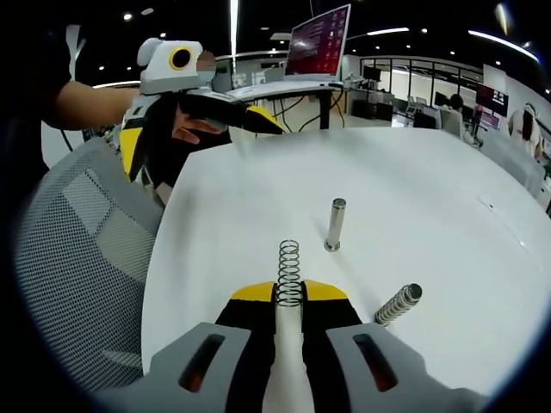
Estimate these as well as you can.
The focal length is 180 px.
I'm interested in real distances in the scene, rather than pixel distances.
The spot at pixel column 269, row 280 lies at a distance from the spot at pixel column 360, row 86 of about 5780 millimeters.
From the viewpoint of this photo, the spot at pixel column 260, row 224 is 216 millimeters away.
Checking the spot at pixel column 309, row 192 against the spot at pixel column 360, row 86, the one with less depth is the spot at pixel column 309, row 192.
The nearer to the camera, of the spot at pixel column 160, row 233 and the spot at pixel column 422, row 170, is the spot at pixel column 160, row 233.
